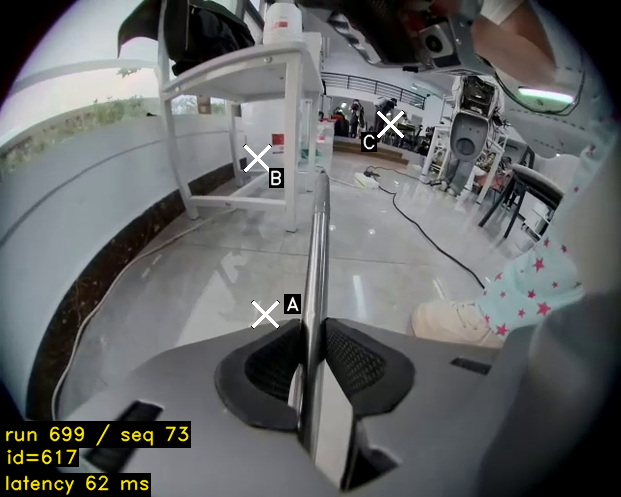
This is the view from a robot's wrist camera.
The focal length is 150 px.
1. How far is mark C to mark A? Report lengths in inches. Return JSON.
{"value_in": 173.8}
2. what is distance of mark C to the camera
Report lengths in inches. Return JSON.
{"value_in": 104.8}
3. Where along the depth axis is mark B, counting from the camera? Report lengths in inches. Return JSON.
{"value_in": 26.9}
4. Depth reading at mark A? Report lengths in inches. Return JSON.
{"value_in": 8.7}
